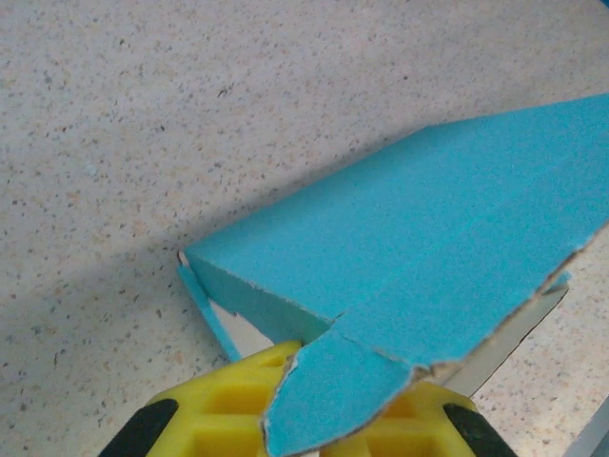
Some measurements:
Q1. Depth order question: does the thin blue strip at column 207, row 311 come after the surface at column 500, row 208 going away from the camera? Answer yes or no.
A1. yes

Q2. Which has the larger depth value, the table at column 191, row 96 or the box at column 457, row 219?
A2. The table is further away.

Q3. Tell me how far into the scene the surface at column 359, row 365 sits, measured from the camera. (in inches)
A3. That's 2.5 inches.

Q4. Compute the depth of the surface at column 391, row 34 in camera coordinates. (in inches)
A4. Around 13.4 inches.

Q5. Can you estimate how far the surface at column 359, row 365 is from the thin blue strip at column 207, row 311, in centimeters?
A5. roughly 12.8 centimeters

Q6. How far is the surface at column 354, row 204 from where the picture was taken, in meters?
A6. Roughly 0.147 meters.

